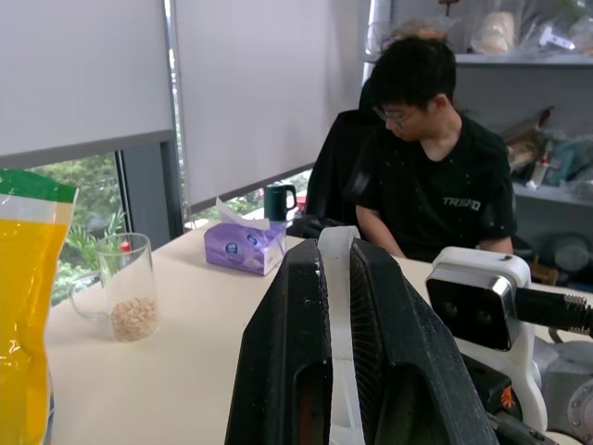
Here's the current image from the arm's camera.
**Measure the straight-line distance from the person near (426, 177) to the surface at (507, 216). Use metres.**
Approximately 0.223 metres

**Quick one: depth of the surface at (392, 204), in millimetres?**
Approximately 1052 millimetres

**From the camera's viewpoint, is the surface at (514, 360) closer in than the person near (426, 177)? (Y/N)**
Y

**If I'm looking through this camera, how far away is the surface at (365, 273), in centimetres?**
Approximately 7.7 centimetres

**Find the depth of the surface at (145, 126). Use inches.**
Approximately 35.8 inches

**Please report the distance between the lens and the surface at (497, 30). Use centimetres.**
Approximately 128.9 centimetres

